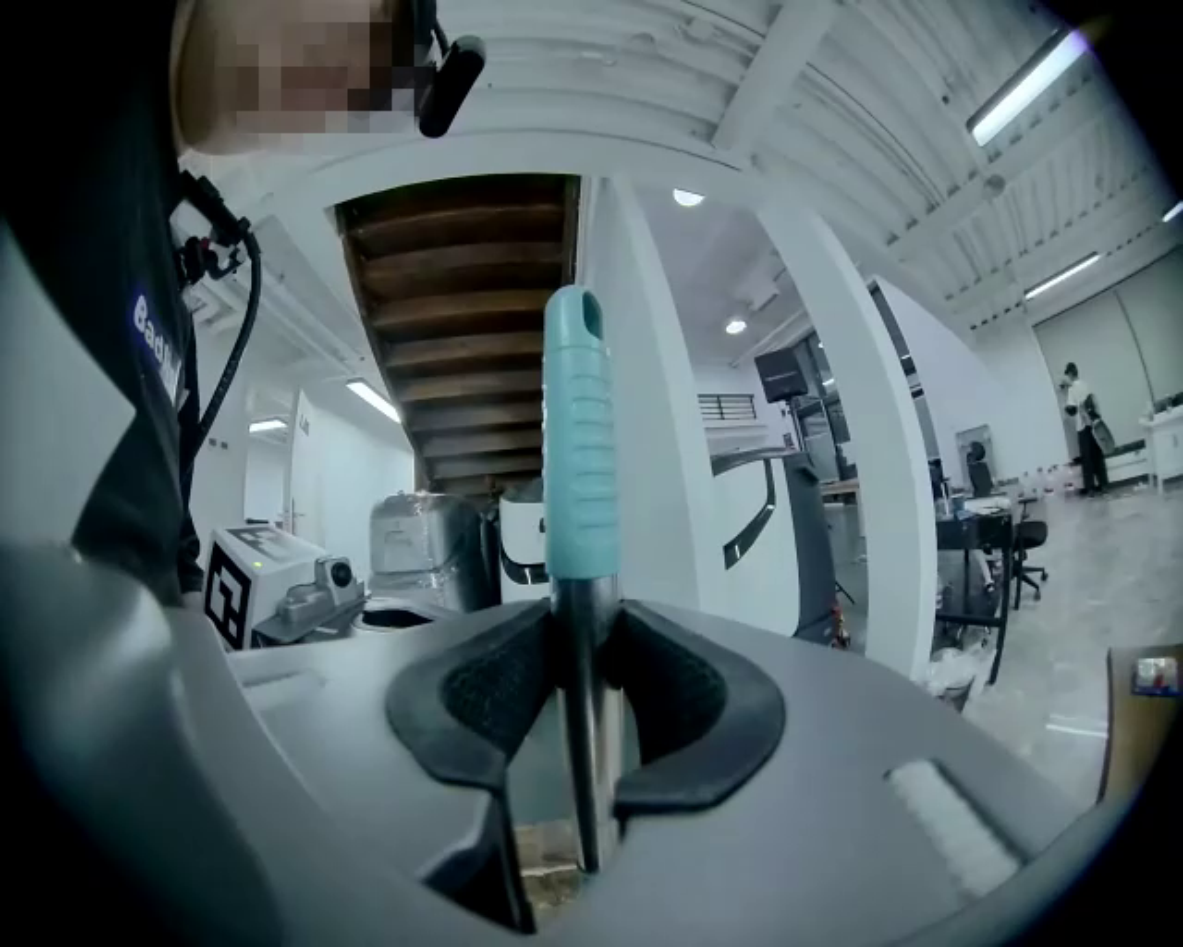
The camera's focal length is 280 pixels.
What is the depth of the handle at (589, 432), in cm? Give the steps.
True span ≈ 2.3 cm
Edges: (547, 434), (613, 431)
Apparent span = √((613 − 547)² + (434 − 431)²) = 66 px
Distance from the camera = focal length × true span ÷ apparent span = 280 × 2.3 ÷ 66 = 9.8 cm
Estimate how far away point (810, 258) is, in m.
0.918
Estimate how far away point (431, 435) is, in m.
2.115
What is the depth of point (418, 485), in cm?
228.9
